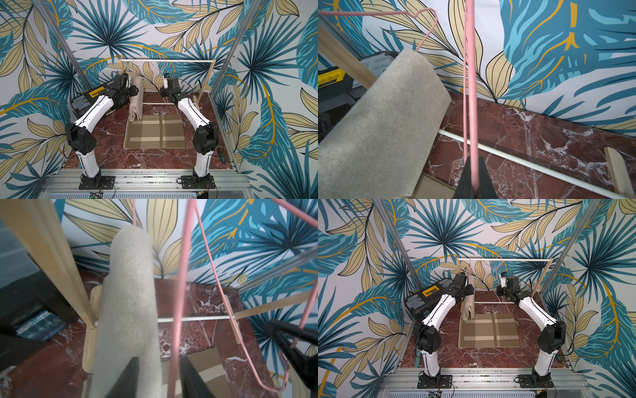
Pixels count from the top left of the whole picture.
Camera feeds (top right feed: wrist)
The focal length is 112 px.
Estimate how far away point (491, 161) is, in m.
0.33
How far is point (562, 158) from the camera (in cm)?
32.0
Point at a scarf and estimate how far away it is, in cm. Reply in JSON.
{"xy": [386, 120], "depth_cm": 20.7}
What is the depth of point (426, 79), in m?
0.27
